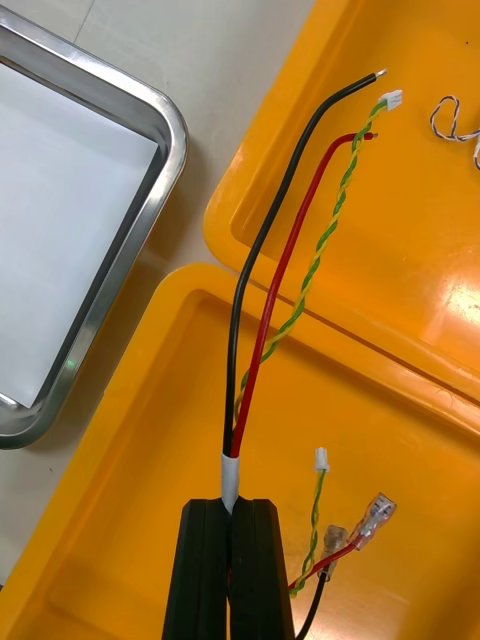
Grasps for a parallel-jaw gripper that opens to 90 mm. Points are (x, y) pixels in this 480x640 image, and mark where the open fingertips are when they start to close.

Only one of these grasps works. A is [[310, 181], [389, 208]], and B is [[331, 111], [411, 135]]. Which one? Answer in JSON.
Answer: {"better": "B", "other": "misses"}

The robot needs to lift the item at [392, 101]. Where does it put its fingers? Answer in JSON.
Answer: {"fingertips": [[342, 112], [376, 150]]}

